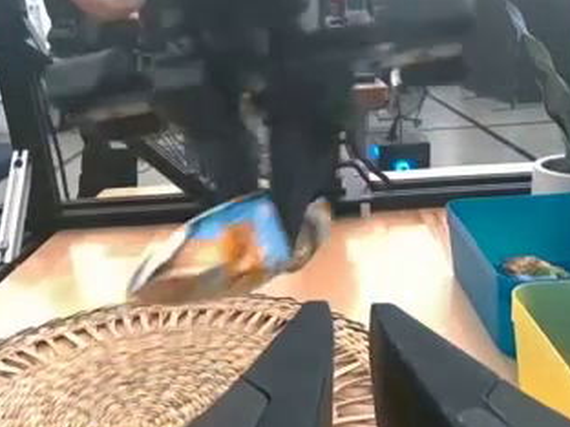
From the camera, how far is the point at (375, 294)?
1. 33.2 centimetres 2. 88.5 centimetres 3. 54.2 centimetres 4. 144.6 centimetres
3. 54.2 centimetres

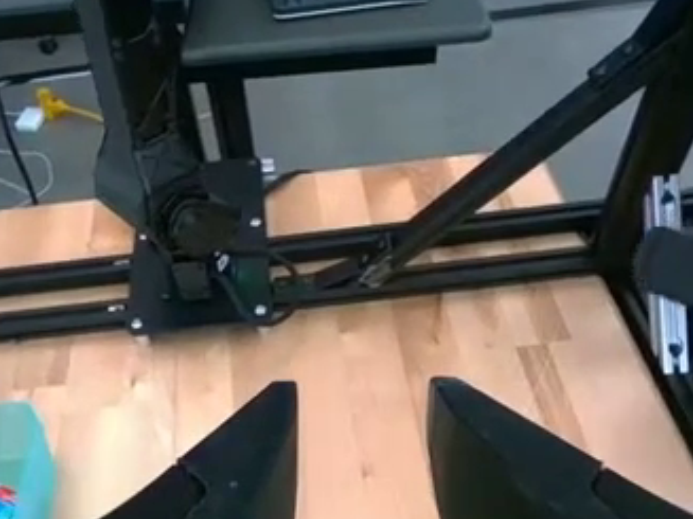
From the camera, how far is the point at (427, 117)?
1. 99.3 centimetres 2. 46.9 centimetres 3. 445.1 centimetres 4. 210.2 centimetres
4. 210.2 centimetres

